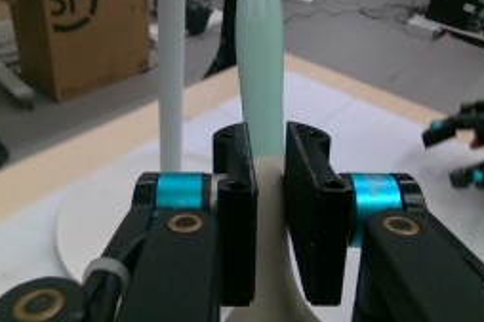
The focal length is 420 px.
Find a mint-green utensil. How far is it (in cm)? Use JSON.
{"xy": [258, 65], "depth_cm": 14.4}
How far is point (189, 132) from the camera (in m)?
0.539
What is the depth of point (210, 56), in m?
2.304
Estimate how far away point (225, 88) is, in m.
0.654
